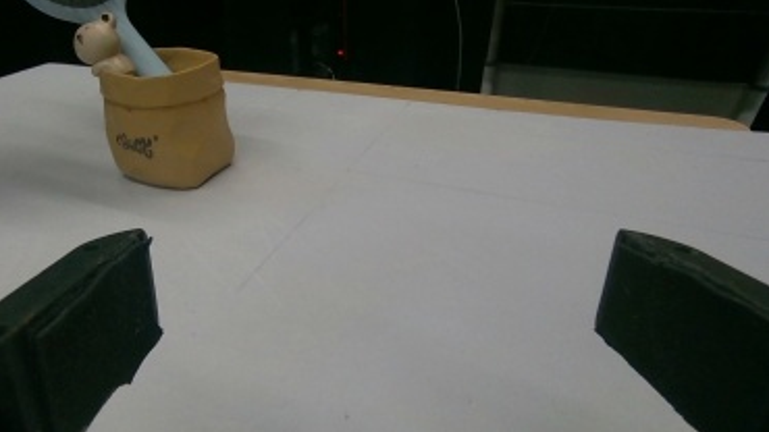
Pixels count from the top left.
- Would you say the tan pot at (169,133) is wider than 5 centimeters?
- yep
